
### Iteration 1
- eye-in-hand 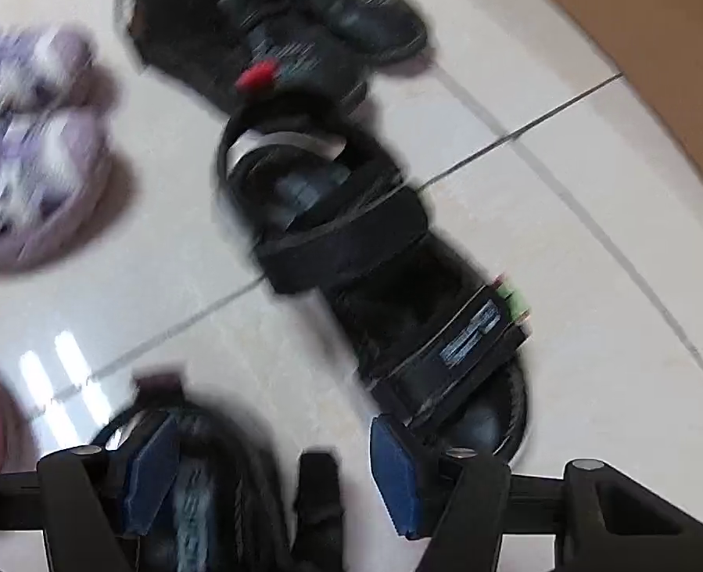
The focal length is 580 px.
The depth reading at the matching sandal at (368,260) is 21 cm.

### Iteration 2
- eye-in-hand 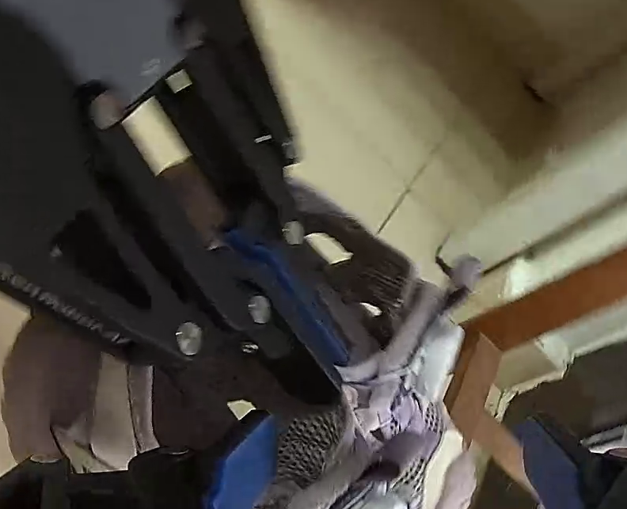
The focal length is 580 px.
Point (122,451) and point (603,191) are 55 cm apart.
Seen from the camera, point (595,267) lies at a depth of 27 cm.
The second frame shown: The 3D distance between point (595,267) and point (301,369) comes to 17 cm.
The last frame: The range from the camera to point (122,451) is 16 cm.
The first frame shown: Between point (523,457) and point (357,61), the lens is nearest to point (523,457).
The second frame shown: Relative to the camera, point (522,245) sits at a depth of 65 cm.
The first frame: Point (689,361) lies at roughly 30 cm from the camera.
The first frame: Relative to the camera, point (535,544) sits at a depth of 24 cm.
